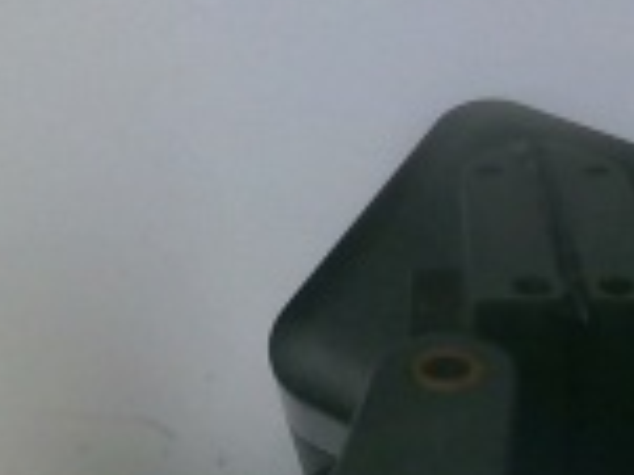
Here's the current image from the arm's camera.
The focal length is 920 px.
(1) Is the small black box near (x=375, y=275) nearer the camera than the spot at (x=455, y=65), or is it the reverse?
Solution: The small black box near (x=375, y=275)
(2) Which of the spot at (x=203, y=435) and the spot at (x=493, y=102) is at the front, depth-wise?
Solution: The spot at (x=493, y=102)
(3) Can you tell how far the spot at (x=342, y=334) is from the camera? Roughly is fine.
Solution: Approx. 11 centimeters
